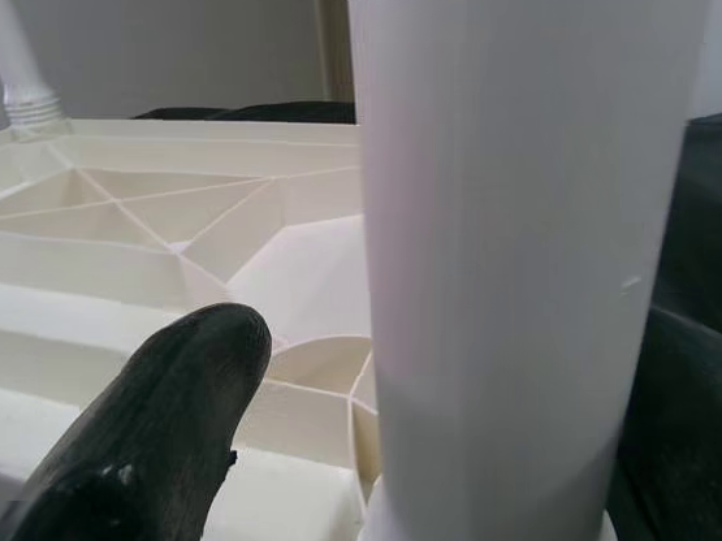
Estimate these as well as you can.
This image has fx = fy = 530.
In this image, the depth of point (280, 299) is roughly 23.2cm.
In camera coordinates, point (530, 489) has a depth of 6.6cm.
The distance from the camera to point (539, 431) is 6.2cm.
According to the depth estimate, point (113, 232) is 29.1cm from the camera.
